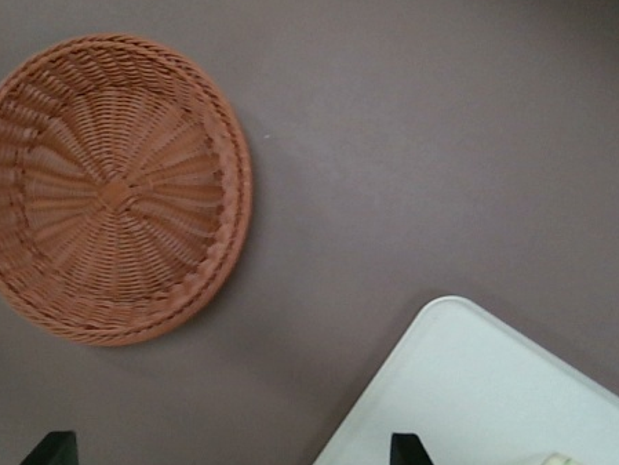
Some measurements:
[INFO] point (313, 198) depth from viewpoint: 0.538m
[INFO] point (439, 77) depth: 0.533m
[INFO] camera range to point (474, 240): 0.526m
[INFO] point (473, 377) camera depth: 0.519m
